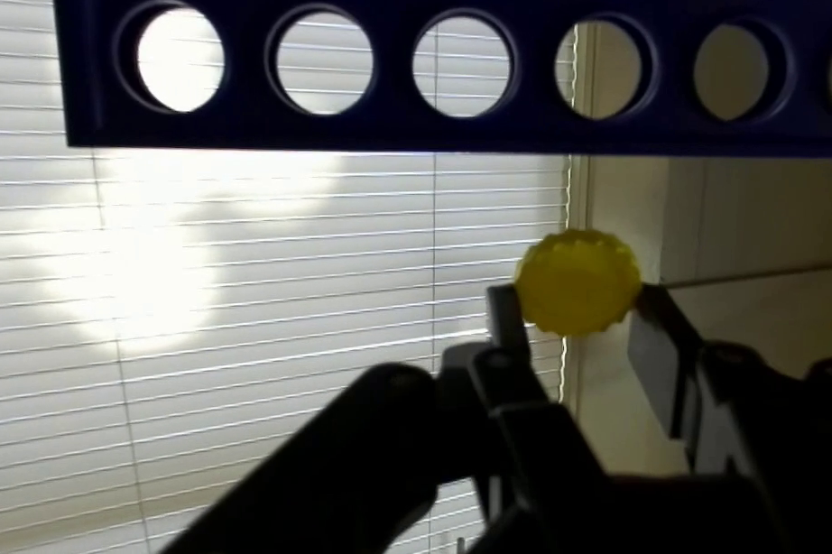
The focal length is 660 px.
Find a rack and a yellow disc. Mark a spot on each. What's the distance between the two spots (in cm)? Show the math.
Rack: pixel (384, 134), depth ≈ 16.6 cm
Yellow disc: pixel (578, 279), depth ≈ 17.0 cm
Gap in the image plane ≈ 6.1 cm
Depth gap = 17.0 - 16.6 = 0.4 cm
Total distance = √(gap in the image plane² + depth gap²) = √(6.1² + 0.4²) = 6.1 cm
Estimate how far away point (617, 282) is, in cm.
16.9
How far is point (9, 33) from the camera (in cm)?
54.0
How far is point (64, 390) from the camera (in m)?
0.605
